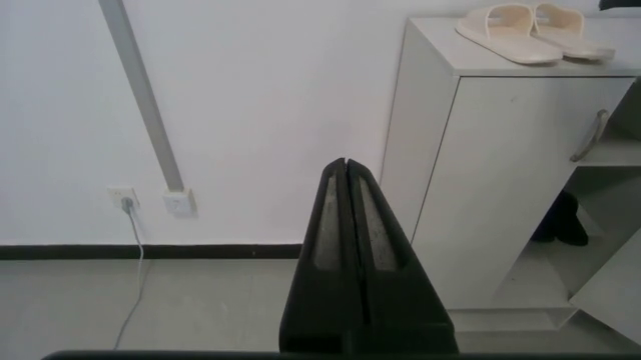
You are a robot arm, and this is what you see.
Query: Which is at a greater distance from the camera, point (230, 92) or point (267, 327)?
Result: Point (267, 327) is further.
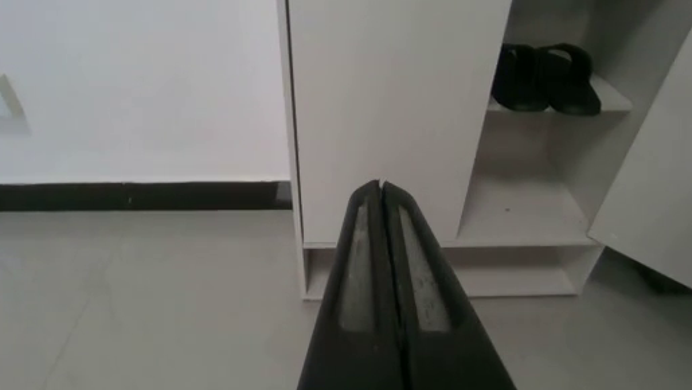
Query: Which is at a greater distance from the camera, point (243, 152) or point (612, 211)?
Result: Point (243, 152) is further.
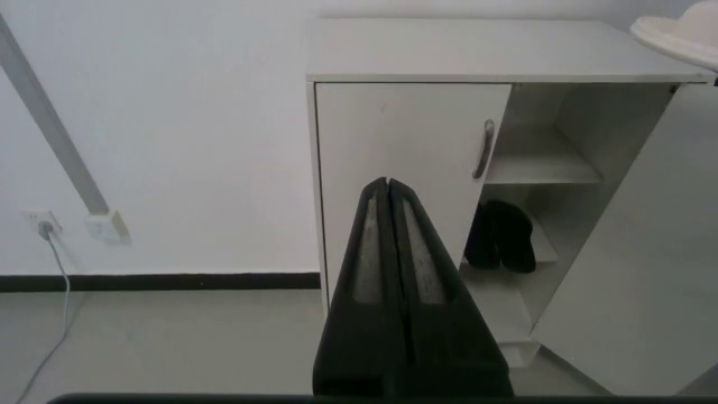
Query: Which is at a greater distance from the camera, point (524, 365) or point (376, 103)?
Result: Point (524, 365) is further.
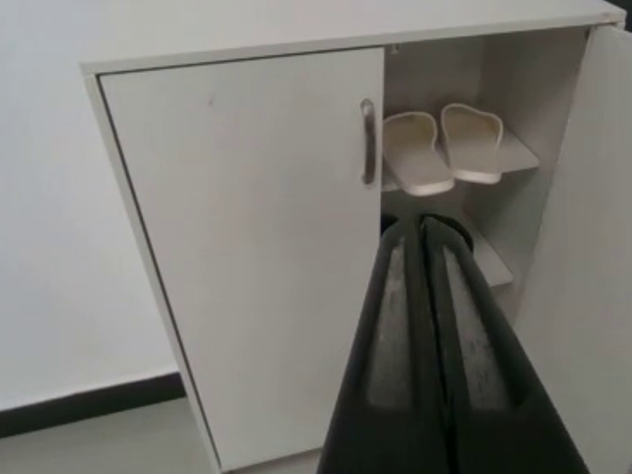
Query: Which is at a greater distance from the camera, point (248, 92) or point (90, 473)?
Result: Point (90, 473) is further.
